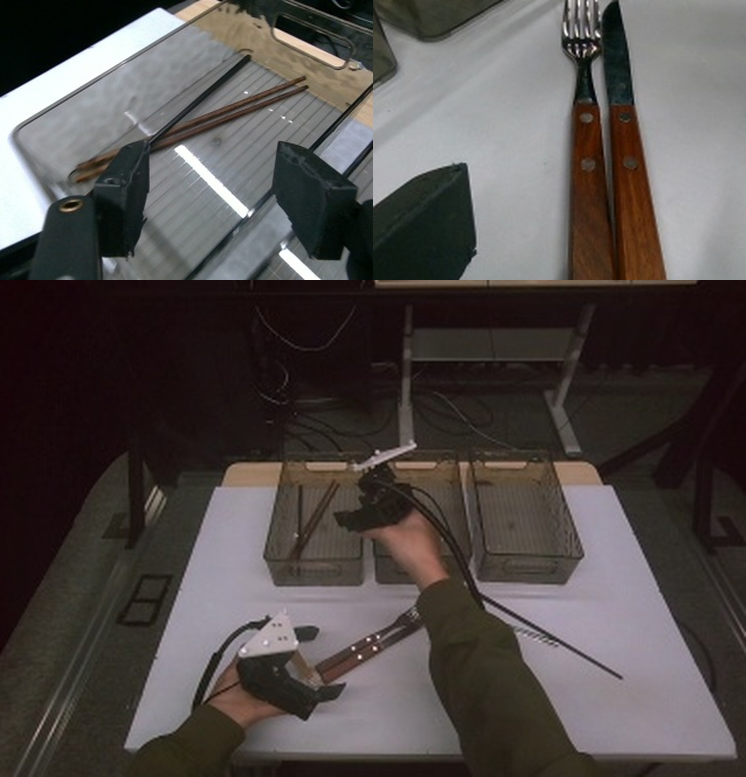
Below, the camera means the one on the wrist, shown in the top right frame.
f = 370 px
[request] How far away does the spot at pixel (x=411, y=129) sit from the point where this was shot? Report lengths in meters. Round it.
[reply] The camera is 0.18 meters from the spot at pixel (x=411, y=129).
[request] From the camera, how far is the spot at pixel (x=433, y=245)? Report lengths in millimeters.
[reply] Depth: 76 millimeters.
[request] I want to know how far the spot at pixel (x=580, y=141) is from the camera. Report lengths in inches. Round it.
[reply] That's 6 inches.
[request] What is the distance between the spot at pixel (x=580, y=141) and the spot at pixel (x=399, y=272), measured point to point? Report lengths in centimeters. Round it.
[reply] Close to 10 centimeters.
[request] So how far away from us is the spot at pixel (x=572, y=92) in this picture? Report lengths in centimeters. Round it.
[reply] The camera is 19 centimeters from the spot at pixel (x=572, y=92).
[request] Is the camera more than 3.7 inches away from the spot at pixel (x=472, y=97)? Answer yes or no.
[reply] Yes.
